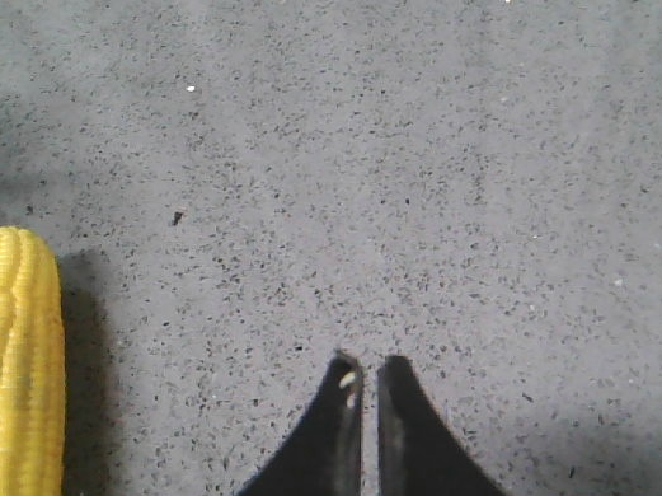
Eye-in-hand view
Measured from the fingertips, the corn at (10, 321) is 16.3 cm away.
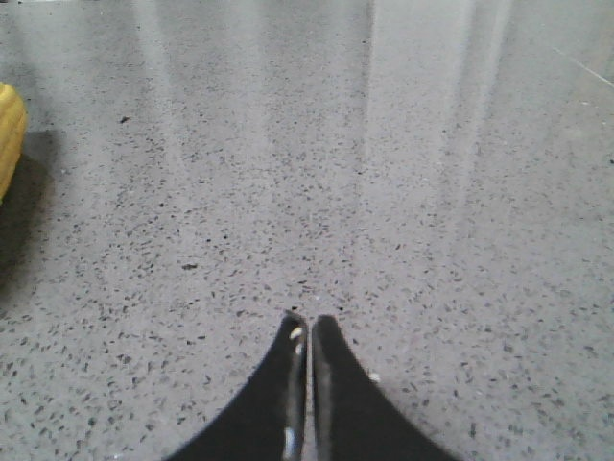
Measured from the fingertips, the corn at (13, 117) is 20.9 cm away.
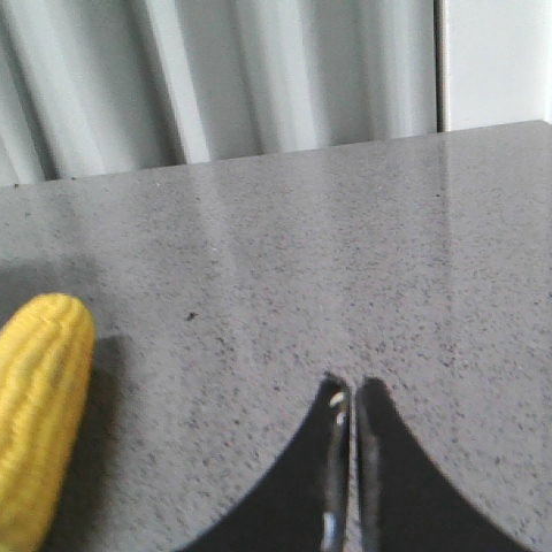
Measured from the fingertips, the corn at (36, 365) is 17.6 cm away.
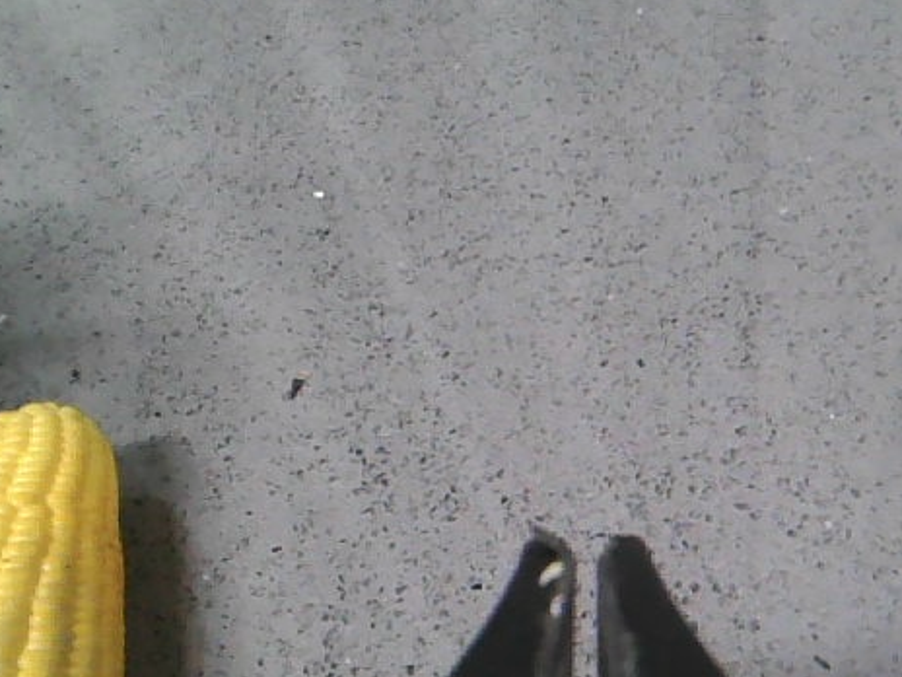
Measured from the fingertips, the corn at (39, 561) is 16.4 cm away.
